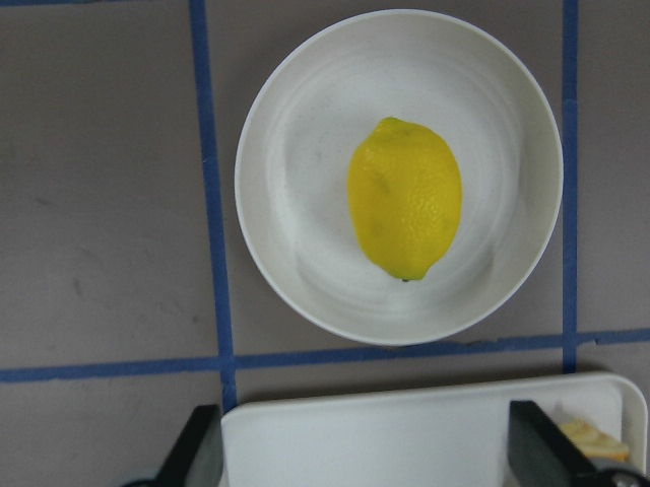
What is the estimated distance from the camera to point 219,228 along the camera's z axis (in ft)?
1.008

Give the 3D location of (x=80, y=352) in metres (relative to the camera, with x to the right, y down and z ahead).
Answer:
(-0.168, 0.076, 0.315)

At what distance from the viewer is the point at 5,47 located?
28.5 centimetres

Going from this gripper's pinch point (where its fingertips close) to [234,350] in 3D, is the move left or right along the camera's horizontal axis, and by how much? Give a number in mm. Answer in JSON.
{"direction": "left", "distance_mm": 77}

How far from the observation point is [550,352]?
0.330 m

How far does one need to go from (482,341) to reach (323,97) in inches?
7.74

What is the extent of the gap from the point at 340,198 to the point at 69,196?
0.174 metres

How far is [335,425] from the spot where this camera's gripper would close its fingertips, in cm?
18.2

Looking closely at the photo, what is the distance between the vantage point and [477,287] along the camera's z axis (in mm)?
309

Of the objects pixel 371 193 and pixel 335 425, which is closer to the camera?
pixel 371 193

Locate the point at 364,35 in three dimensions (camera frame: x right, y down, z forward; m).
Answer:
(0.019, -0.122, 0.277)

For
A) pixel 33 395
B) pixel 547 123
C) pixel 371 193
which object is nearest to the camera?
pixel 371 193

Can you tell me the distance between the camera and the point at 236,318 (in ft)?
1.037

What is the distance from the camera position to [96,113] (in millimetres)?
293

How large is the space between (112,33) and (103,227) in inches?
4.75

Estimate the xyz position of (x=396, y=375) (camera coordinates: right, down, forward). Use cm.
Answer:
(4.6, 9.5, 32.7)

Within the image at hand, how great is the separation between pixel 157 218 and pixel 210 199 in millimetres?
37

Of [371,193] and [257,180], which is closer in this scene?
[371,193]

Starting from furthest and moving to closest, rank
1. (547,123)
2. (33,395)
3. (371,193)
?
(33,395), (547,123), (371,193)

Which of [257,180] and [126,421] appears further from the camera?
[126,421]

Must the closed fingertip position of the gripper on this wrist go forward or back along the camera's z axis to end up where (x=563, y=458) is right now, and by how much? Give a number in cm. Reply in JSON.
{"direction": "back", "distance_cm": 4.7}

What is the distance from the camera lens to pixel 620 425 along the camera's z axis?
0.336 metres

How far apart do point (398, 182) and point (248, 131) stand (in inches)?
3.71

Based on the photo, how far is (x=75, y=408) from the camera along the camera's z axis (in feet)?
1.049

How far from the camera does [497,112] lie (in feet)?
0.972

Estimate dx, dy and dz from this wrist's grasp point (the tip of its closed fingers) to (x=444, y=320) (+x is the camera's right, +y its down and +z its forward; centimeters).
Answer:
(6.2, -0.8, 14.4)

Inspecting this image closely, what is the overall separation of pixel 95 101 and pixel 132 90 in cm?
2.4
